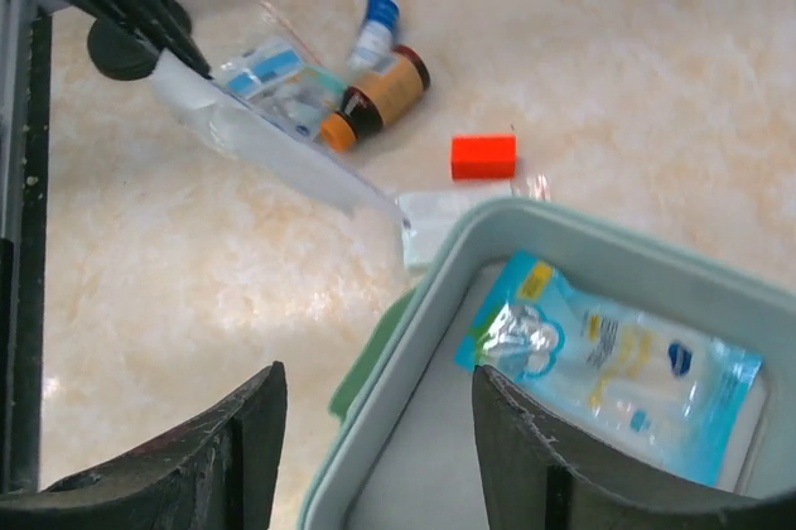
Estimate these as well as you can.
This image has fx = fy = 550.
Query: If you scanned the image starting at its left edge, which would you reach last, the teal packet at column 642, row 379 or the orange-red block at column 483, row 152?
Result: The teal packet.
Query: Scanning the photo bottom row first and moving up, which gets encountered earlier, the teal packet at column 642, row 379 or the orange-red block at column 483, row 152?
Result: The teal packet.
